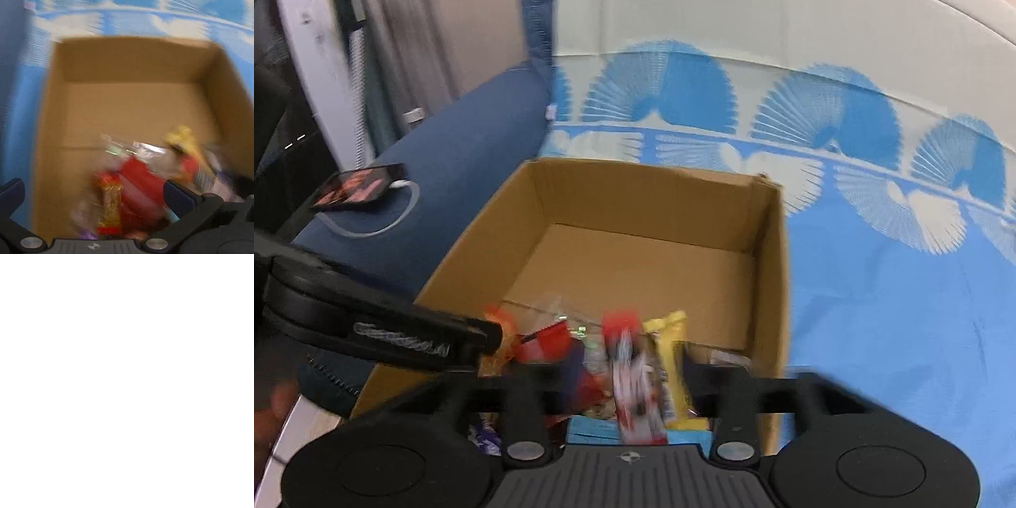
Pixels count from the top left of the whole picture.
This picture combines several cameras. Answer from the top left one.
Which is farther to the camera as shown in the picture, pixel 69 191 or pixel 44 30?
pixel 44 30

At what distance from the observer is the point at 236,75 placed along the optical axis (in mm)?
296

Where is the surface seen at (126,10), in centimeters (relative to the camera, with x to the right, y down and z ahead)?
(0.6, -29.6, 48.6)

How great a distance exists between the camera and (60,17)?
0.463 metres

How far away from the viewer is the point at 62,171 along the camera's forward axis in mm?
294

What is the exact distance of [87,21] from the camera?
0.474 meters

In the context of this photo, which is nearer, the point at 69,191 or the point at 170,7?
the point at 69,191

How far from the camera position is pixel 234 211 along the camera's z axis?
83 mm

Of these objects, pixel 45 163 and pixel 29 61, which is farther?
pixel 29 61

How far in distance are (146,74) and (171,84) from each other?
0.056 meters

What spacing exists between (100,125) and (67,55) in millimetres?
126

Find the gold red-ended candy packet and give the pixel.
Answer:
[109,206]

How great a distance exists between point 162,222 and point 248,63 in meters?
0.480

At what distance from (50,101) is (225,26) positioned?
553mm

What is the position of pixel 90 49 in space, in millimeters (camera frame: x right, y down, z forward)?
(-55, -124, 321)

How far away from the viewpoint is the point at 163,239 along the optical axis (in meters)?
0.064

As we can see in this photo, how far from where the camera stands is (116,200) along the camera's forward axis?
0.252 m

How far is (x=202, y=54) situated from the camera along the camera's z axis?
0.342 metres
